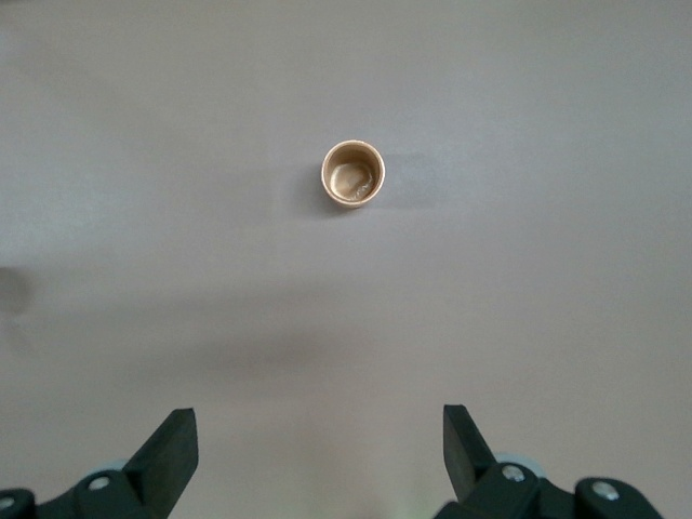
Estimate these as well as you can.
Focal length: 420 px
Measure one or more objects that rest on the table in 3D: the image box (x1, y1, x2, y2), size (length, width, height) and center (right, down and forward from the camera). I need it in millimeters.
- small brown cup: [321, 141, 385, 209]; [83, 82, 104]; [9, -119, 596] mm

